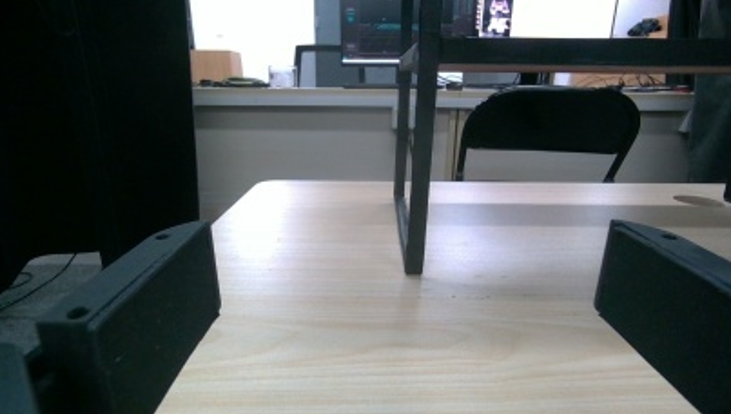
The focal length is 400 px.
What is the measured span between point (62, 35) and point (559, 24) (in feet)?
5.99

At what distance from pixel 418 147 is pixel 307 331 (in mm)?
105

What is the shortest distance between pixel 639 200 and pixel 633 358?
1.050ft

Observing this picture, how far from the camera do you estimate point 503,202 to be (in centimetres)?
39.7

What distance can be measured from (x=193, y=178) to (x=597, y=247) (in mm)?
1122

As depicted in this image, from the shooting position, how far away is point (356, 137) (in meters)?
1.38

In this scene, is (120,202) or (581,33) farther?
(581,33)

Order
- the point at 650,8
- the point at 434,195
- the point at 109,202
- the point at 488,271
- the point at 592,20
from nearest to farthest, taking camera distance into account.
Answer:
the point at 488,271 → the point at 434,195 → the point at 109,202 → the point at 592,20 → the point at 650,8

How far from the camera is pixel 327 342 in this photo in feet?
0.55

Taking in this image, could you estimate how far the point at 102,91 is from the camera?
1.17 meters

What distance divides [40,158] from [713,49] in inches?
55.67

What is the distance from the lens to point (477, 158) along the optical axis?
1.29 metres

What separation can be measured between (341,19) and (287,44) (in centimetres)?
163.4

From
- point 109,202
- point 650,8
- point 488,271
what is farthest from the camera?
point 650,8

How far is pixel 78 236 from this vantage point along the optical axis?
1.18 meters

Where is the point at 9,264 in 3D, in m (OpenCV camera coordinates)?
(-0.948, 0.153, 1.046)

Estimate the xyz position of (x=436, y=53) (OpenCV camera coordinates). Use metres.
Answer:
(0.035, -0.075, 0.192)

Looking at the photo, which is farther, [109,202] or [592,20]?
[592,20]

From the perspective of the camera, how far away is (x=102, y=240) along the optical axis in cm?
110.3

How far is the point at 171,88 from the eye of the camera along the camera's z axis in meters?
1.13

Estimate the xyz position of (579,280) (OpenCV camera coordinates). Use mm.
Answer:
(124, 43, 227)

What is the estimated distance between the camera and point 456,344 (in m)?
0.17
